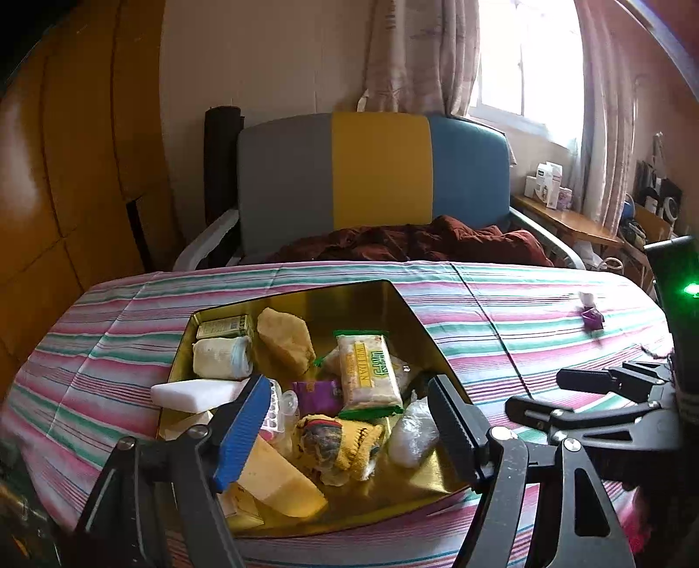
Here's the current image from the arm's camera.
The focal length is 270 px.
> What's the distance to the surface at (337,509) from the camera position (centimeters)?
18.0 centimetres
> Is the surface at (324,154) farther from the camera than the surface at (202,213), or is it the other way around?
the surface at (202,213)
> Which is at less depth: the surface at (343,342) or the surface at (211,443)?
the surface at (211,443)
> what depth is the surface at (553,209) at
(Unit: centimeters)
101.1 centimetres
